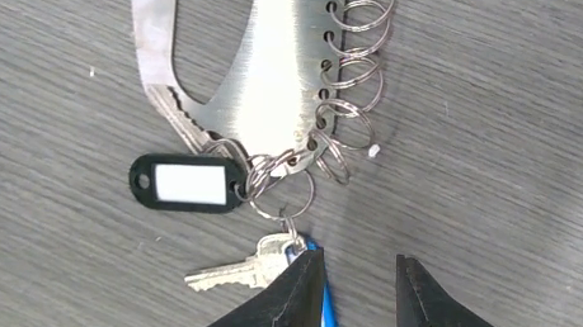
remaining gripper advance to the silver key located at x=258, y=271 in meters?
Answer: Roughly 0.02 meters ahead of the tips.
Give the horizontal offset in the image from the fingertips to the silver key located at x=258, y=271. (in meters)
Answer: 0.04 meters left, approximately.
